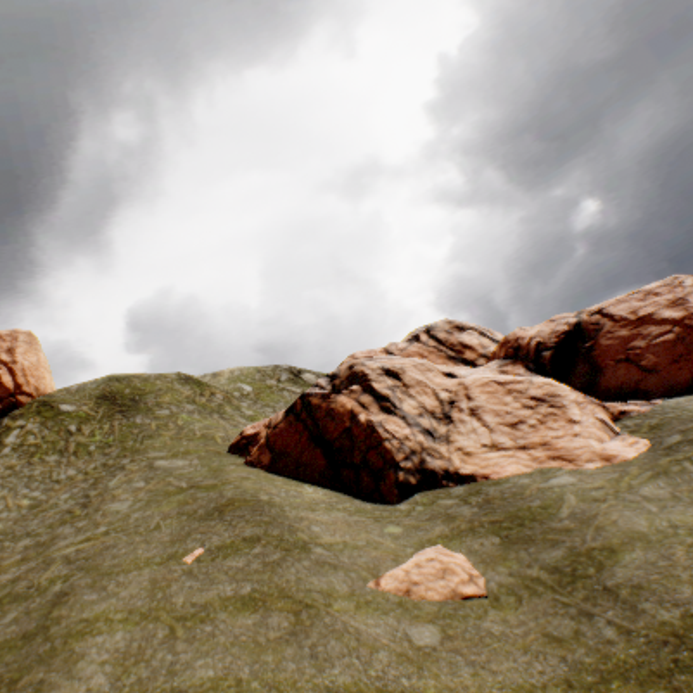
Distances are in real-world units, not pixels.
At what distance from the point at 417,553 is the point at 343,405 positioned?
10074 millimetres

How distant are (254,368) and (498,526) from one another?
3504 cm

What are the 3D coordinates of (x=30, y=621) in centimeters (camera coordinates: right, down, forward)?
(-905, 786, 1505)

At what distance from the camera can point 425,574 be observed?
15786 millimetres

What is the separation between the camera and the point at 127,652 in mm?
12862

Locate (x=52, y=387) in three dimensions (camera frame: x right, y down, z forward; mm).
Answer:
(-26956, 3918, 47408)

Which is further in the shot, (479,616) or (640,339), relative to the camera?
(640,339)

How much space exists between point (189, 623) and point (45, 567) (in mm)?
8532

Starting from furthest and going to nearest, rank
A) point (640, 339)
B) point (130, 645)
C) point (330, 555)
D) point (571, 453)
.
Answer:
1. point (640, 339)
2. point (571, 453)
3. point (330, 555)
4. point (130, 645)

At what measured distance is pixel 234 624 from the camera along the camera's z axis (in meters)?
13.5

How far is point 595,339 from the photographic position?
29.2m

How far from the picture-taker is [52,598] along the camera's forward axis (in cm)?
1607

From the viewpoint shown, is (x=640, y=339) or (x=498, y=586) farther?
(x=640, y=339)

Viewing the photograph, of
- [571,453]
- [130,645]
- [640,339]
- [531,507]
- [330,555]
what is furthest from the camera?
[640,339]

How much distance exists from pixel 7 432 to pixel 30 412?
7.62 feet

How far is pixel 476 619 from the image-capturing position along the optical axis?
13926mm

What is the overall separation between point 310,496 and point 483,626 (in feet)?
32.0

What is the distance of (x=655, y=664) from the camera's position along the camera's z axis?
447 inches

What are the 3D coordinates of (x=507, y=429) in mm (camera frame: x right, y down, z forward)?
(6411, 3401, 24442)

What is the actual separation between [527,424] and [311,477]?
930 centimetres

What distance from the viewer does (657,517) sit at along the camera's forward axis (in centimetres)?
1598

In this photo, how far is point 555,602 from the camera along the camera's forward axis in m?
13.9
